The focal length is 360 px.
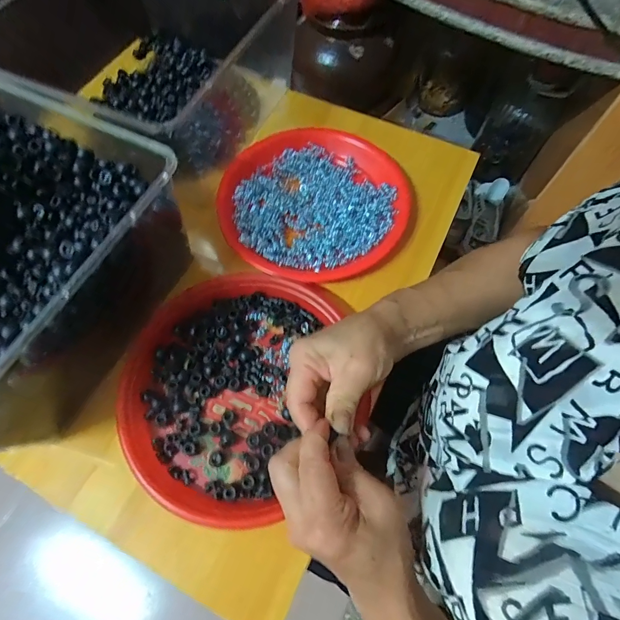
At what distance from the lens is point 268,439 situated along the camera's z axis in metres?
0.35

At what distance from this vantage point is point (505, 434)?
0.21m

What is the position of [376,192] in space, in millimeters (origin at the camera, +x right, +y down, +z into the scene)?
(84, -148, 459)

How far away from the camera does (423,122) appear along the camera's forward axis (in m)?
1.26

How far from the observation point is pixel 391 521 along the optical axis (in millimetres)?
222

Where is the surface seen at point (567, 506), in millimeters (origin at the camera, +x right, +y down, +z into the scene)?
(127, 97, 179)

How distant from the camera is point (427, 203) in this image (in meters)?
0.56

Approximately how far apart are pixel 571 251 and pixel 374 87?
1079 mm

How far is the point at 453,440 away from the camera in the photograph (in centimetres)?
24.1

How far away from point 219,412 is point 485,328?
25.6 cm

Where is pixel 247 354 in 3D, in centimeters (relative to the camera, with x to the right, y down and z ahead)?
(-6.6, 4.6, 37.8)

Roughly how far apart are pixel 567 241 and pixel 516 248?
0.07 m

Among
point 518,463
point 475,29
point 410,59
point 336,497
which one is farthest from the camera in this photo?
point 410,59

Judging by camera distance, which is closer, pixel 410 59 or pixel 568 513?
pixel 568 513

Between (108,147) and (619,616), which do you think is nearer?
(619,616)

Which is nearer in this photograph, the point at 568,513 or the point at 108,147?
the point at 568,513

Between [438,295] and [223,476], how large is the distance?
0.848 feet

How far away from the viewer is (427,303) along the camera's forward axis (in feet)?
1.01

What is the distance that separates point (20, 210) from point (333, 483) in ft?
1.20

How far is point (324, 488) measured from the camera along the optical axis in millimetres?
221

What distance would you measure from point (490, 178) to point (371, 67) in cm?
47.2

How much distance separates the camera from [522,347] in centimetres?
21.5

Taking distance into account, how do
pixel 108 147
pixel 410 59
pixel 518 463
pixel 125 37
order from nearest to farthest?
pixel 518 463 → pixel 108 147 → pixel 125 37 → pixel 410 59
